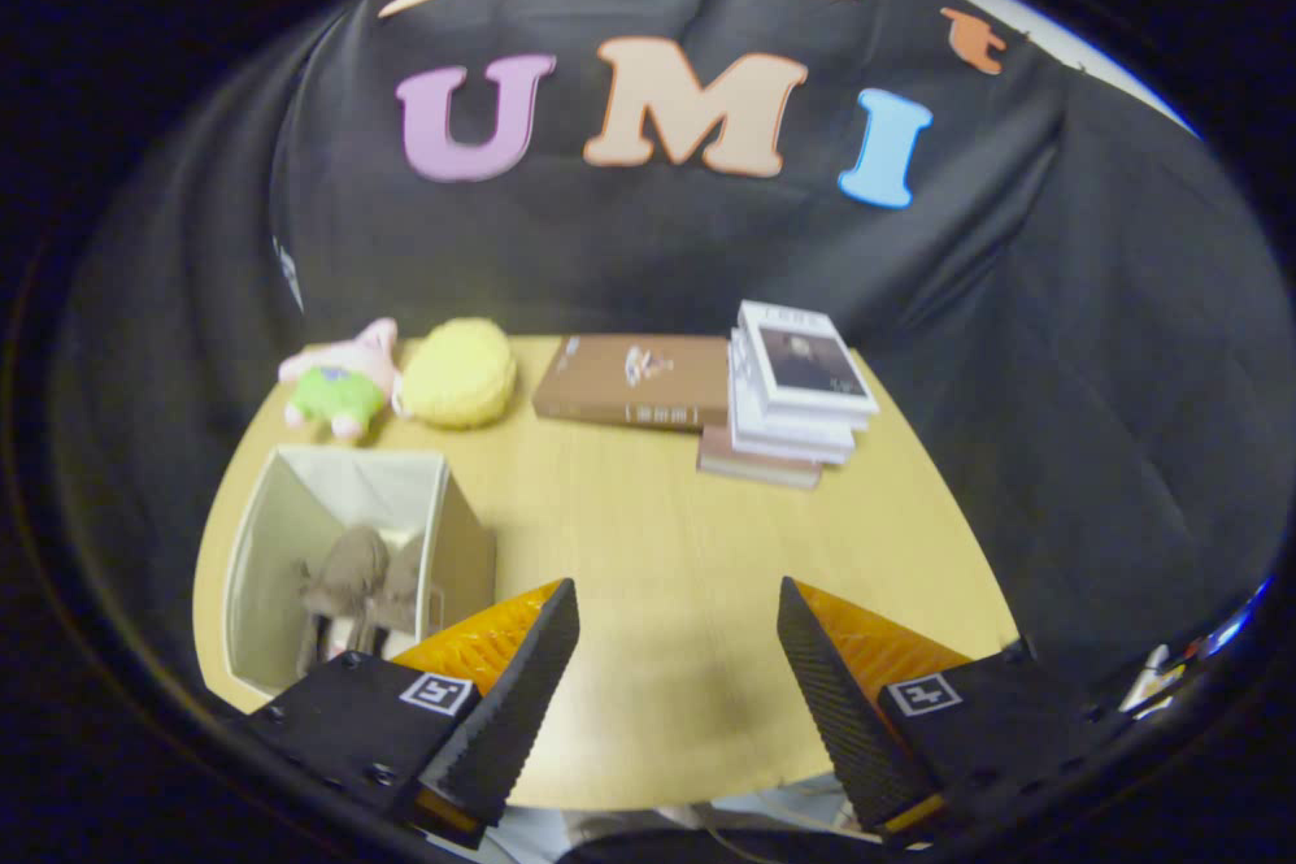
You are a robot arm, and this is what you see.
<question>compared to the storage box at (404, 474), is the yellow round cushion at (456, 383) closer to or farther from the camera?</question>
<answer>farther</answer>
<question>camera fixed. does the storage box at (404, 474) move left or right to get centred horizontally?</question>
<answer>right</answer>
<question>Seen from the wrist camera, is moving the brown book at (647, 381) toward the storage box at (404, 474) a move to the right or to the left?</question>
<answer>left</answer>
